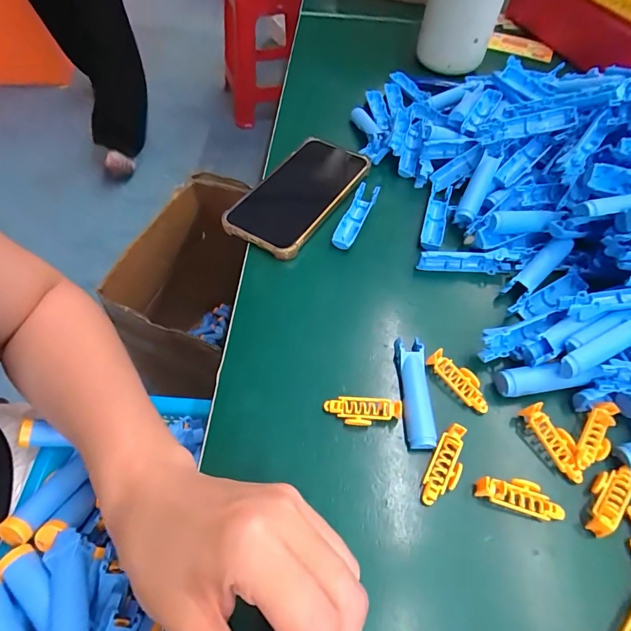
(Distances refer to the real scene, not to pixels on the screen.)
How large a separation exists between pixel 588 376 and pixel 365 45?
2.202 ft

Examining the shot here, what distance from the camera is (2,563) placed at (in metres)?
0.238

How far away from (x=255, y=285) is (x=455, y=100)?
1.157 feet

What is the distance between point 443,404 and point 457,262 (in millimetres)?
122

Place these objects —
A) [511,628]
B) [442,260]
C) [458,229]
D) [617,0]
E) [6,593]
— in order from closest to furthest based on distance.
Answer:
[511,628] → [6,593] → [442,260] → [458,229] → [617,0]

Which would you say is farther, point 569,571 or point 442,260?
point 442,260

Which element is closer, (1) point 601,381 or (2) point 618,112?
(1) point 601,381

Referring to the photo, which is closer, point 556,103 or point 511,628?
point 511,628

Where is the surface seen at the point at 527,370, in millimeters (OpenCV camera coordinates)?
(141, 36, 269)

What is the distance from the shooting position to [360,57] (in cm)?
71.5

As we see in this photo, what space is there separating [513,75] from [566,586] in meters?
0.456

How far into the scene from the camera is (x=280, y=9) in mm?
1665

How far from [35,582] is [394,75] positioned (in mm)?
596

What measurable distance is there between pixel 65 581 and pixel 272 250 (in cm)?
25.5

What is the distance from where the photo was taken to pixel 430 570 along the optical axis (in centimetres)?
21.9

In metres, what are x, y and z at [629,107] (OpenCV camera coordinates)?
(0.262, -0.174, 0.337)

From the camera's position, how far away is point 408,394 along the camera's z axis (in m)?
0.264

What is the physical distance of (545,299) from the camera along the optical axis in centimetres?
32.0

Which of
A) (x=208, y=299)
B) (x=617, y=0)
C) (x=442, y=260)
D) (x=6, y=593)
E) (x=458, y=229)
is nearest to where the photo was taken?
(x=6, y=593)

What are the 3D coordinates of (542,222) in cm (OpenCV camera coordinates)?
(19.0, -7.8, 33.9)

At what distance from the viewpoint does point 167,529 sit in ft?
0.552

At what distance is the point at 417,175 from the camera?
0.399 metres

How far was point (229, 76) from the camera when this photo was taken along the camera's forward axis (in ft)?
6.177
